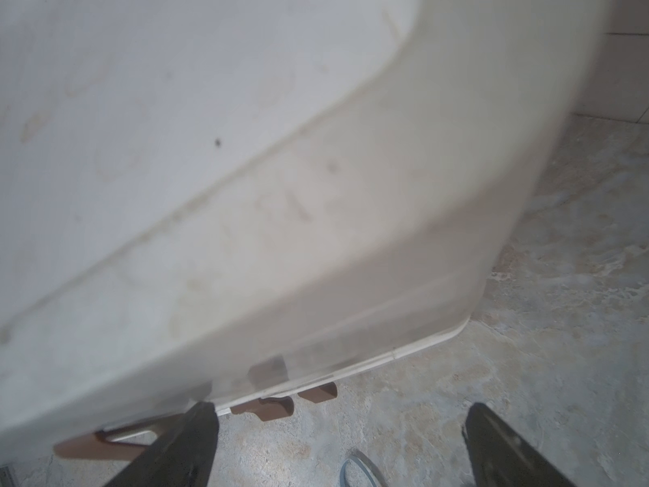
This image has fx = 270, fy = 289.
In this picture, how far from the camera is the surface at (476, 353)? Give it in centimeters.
Approximately 22.7 cm
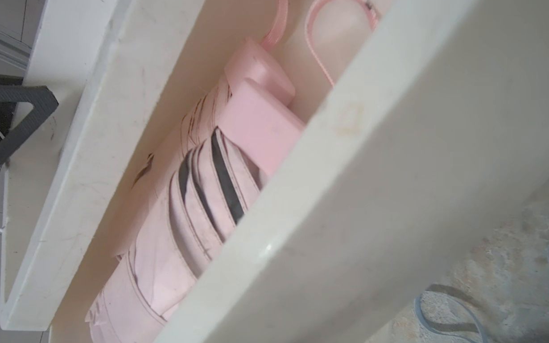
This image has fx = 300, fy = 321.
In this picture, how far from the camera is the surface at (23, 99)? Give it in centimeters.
Approximately 27.2 cm
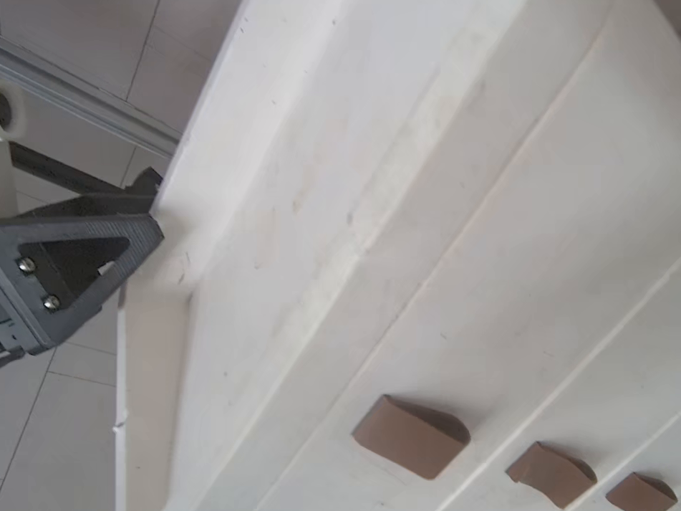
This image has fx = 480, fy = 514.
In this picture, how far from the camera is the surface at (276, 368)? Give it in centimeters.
Approximately 14.3 cm
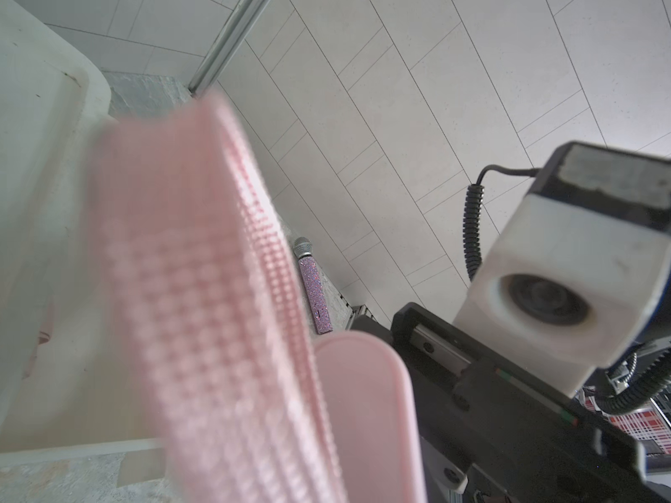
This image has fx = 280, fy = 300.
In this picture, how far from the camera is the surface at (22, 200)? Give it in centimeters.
Approximately 16.9 cm
